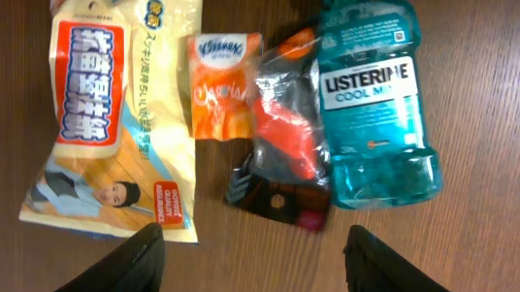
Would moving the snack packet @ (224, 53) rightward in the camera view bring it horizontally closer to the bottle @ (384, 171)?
yes
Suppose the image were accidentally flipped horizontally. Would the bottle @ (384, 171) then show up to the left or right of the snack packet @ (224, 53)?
left
